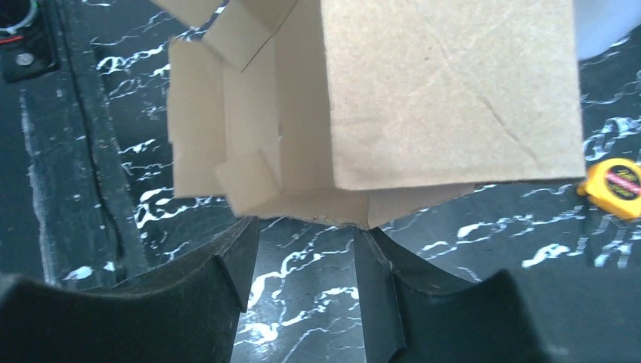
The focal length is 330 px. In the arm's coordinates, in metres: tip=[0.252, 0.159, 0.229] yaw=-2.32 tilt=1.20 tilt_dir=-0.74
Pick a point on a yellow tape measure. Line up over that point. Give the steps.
Yellow tape measure: pixel (611, 187)
Spot straight below the gripper: (318, 266)
Gap right in the image ≈ 0.316 m
Gap up in the image ≈ 0.074 m
Image right, in the arm's axes = (cos(yaw), sin(yaw)) = (cos(-2.32), sin(-2.32)) = (-0.681, -0.732)
Image up, in the arm's axes = (-sin(yaw), cos(yaw)) = (0.732, -0.681)
Move = gap right × image right + gap up × image up = 0.316 × (-0.681, -0.732) + 0.074 × (0.732, -0.681) = (-0.161, -0.282) m
New position = tip + move = (0.252, 0.159) + (-0.161, -0.282) = (0.091, -0.123) m
Distance to move = √((-0.161)² + (-0.282)²) = 0.325 m
Lined up to begin with (within 0.02 m)? 0.325 ≥ 0.02, so no
